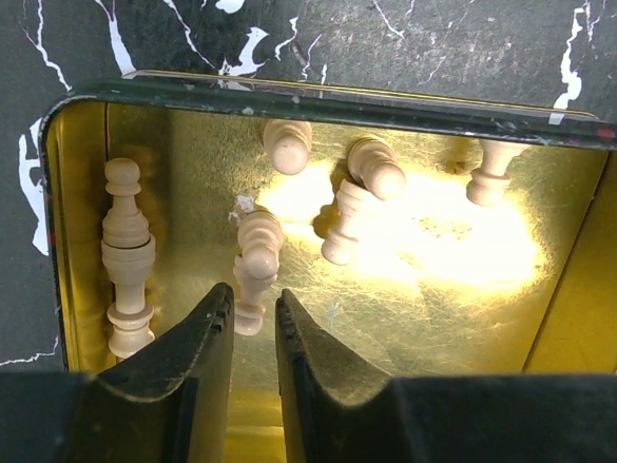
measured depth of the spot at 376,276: 17.5cm.
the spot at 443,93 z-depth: 15.5cm.
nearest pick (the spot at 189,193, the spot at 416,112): The spot at 416,112.
